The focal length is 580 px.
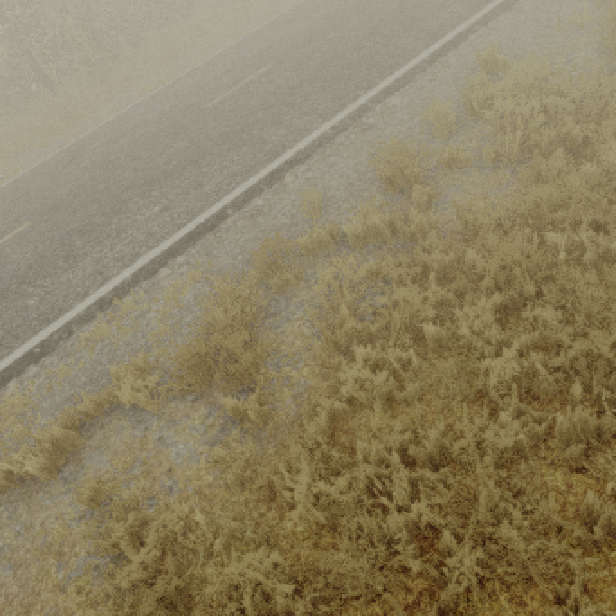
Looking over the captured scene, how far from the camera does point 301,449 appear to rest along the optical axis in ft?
15.2

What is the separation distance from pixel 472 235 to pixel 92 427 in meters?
4.61

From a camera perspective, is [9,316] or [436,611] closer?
[436,611]

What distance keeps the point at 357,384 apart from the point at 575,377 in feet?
5.96

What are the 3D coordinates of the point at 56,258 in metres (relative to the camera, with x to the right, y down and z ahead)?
(-3.90, -0.80, 9.09)

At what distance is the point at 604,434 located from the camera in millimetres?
4223

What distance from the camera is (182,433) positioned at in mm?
5712

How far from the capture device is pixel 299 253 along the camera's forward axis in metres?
7.17

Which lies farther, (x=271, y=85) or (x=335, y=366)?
(x=271, y=85)

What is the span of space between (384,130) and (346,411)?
513 centimetres

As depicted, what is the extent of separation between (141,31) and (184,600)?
2100 centimetres

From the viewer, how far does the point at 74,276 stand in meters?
8.49

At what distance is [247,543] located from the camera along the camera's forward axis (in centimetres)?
476

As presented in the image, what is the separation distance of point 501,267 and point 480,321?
0.91 m

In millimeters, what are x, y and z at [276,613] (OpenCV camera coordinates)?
(-207, 2074, 4068)

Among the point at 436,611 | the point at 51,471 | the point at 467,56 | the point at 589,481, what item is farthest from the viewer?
the point at 467,56

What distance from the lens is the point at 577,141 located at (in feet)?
21.8

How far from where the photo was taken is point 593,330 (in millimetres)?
4586

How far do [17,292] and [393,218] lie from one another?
580cm

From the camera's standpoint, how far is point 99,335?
739 cm

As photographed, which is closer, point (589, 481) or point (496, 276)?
point (589, 481)

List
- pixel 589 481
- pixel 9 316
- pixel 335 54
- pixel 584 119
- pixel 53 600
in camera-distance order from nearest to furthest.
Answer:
pixel 589 481 < pixel 53 600 < pixel 584 119 < pixel 9 316 < pixel 335 54

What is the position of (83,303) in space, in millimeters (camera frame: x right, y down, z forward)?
(-3025, -86, 7923)
